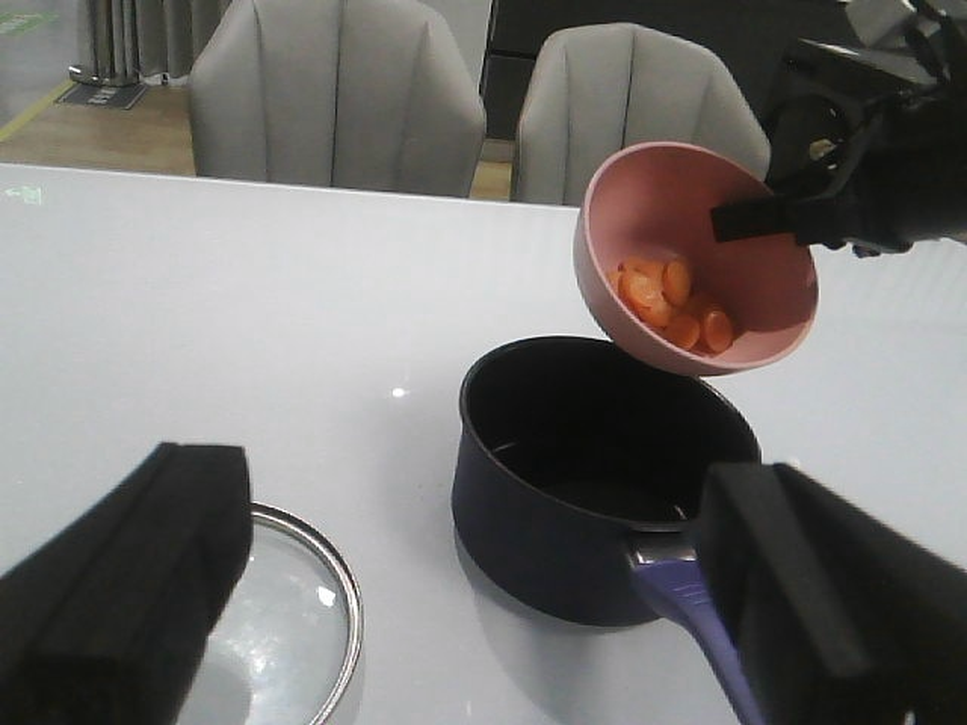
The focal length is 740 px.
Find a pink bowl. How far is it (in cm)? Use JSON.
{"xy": [653, 195], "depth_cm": 41.7}
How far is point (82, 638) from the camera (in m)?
0.066
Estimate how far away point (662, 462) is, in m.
0.477
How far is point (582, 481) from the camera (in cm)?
49.0
